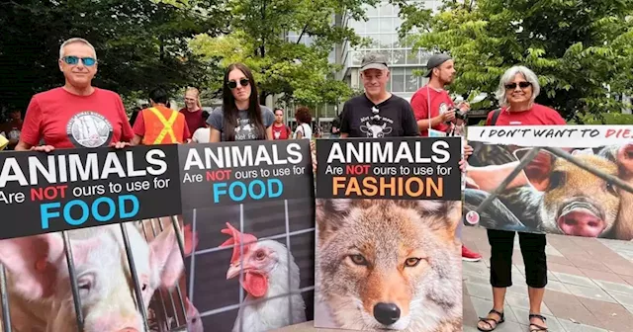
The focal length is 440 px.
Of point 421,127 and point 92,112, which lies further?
point 421,127

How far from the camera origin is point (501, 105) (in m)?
3.30

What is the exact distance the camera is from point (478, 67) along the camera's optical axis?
23.5 feet

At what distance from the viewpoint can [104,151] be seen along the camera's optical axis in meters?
2.50

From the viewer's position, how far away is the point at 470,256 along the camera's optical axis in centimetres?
513

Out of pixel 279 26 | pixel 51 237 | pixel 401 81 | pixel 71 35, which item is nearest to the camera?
pixel 51 237

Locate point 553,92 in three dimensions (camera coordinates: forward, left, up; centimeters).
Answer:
(642, -345, 107)

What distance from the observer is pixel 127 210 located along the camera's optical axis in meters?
2.57

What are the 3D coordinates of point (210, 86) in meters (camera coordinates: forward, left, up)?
(15.30, 3.70, 2.77)

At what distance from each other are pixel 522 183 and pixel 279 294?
1816 mm

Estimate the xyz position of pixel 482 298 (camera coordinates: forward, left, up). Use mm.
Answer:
(3926, -1478, -1187)

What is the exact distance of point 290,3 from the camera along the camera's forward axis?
14781 millimetres

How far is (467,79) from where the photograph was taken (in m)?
7.28

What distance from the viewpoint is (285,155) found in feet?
9.79

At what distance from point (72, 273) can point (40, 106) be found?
1.04 m

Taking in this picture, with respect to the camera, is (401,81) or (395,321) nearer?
(395,321)

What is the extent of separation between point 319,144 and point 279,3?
1295 centimetres

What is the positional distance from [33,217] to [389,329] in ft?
7.21

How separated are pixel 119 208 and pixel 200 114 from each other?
361cm

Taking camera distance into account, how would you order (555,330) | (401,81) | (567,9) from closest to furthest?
(555,330)
(567,9)
(401,81)

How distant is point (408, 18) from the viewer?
55.0 feet

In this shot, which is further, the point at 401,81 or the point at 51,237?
the point at 401,81

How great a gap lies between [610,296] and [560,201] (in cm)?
188
